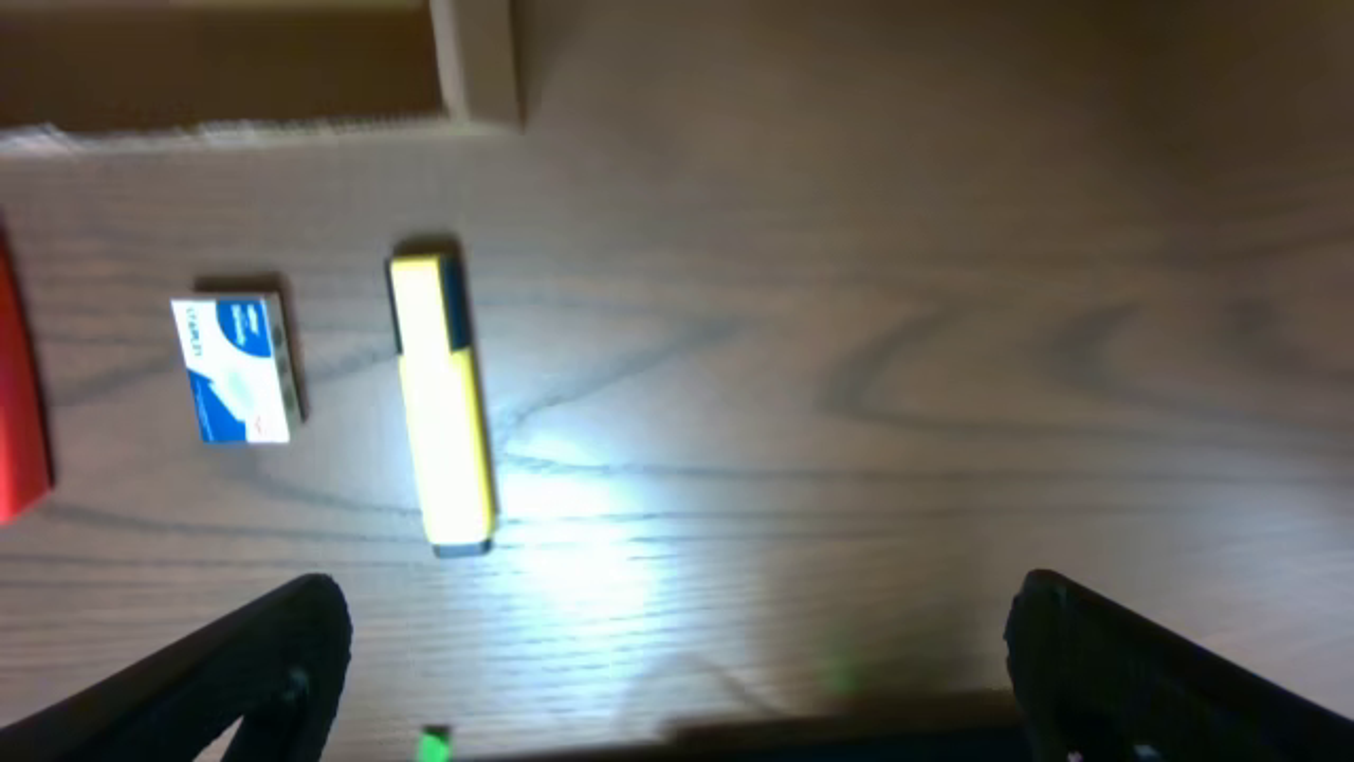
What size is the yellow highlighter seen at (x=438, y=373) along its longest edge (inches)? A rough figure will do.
4 in

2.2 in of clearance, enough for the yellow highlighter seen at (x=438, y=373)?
yes

